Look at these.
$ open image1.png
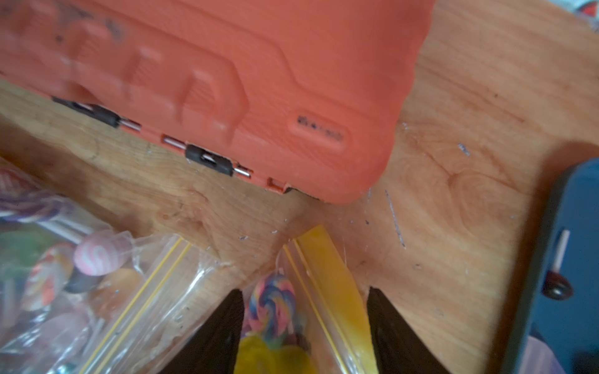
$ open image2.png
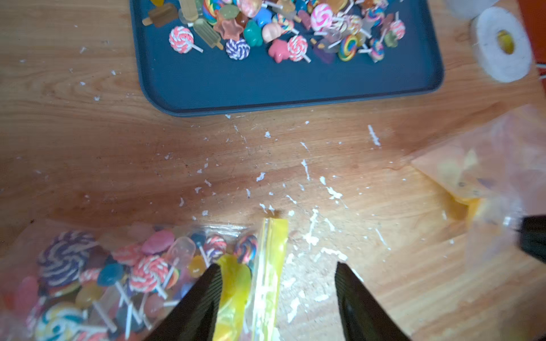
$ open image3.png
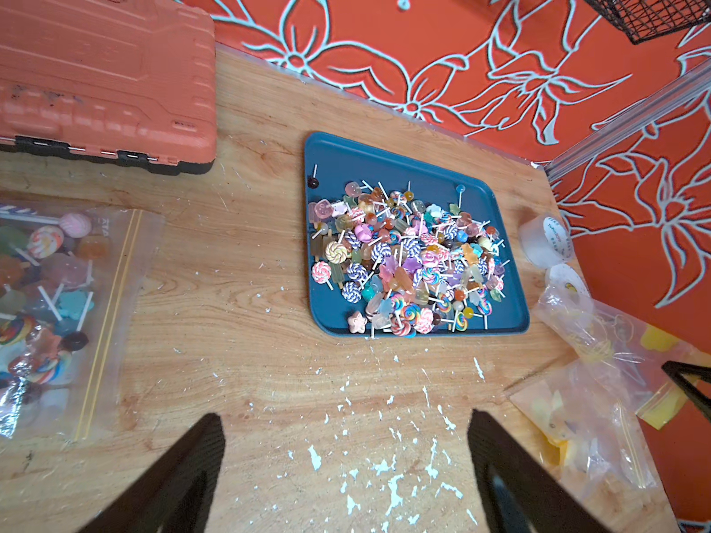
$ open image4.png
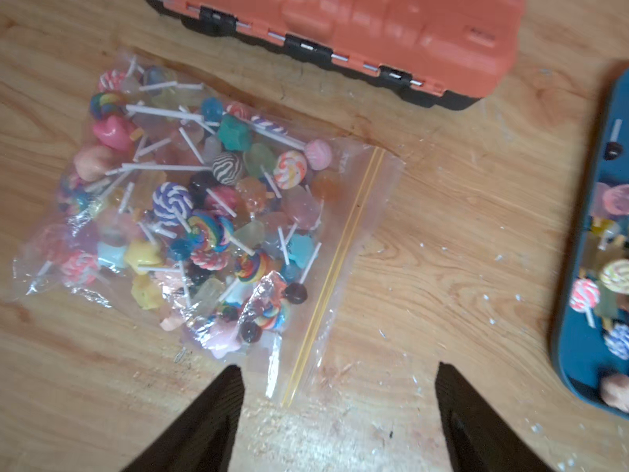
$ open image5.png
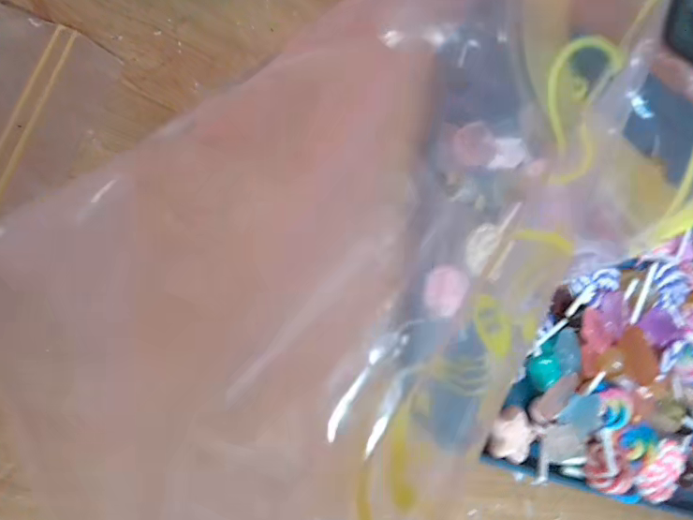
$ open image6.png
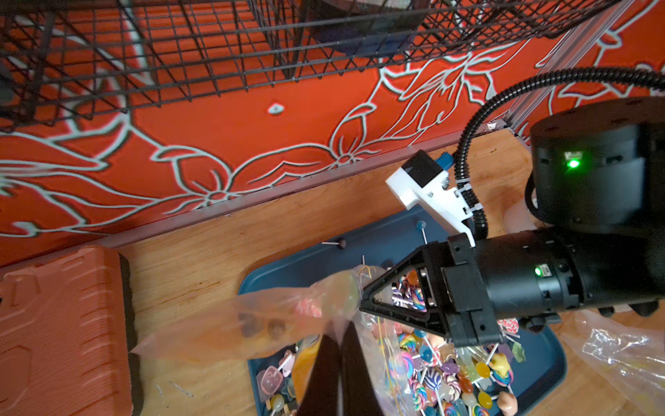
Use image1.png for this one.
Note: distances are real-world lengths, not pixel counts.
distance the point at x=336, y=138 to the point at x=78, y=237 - 5 inches
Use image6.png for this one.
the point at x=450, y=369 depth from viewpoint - 11 inches
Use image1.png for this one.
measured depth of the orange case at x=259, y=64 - 3 inches
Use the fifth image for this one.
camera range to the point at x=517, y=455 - 11 inches
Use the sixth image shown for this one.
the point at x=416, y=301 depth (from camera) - 12 inches
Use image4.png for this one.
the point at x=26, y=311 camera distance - 8 inches
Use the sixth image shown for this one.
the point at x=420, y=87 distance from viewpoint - 15 inches
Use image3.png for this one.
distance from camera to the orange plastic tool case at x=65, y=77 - 9 inches
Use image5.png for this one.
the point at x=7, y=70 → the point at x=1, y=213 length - 2 inches
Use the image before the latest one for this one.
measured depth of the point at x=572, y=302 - 13 inches
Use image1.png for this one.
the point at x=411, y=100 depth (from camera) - 6 inches
